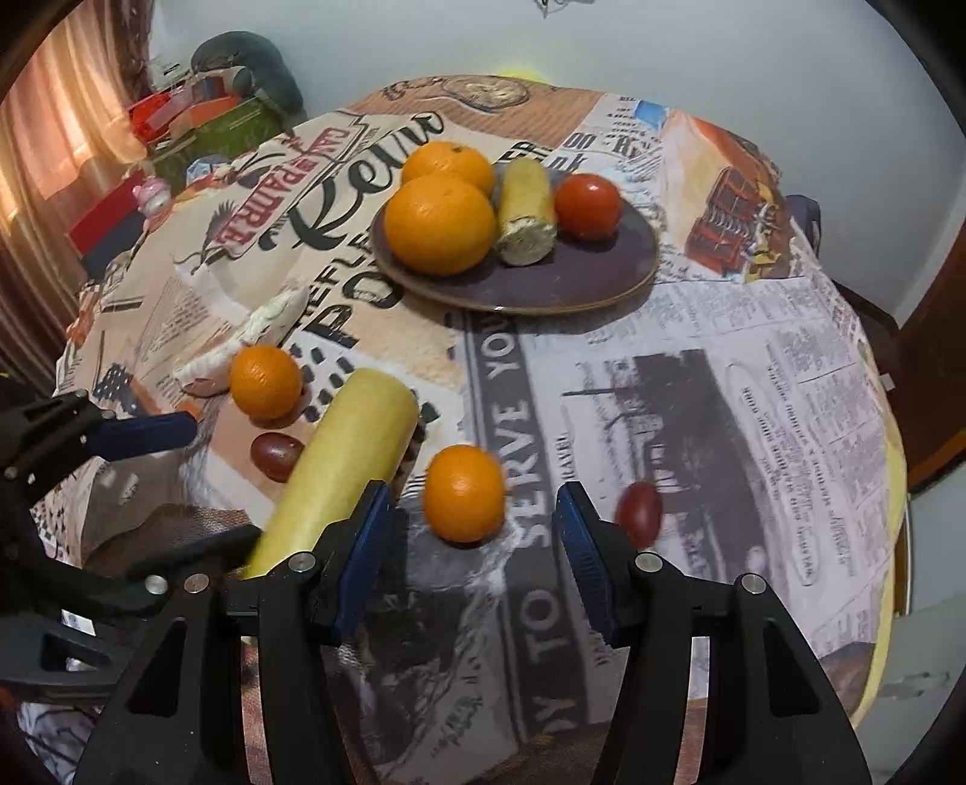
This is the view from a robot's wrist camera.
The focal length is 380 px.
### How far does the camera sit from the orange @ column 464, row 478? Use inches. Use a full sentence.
From the look of it, the orange @ column 464, row 478 is 4.6 in from the camera.

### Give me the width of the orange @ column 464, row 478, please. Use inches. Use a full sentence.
For the orange @ column 464, row 478, the width is 1.0 in.

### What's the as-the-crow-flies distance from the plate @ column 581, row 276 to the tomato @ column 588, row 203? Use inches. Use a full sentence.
The 3D distance between the plate @ column 581, row 276 and the tomato @ column 588, row 203 comes to 2.0 in.

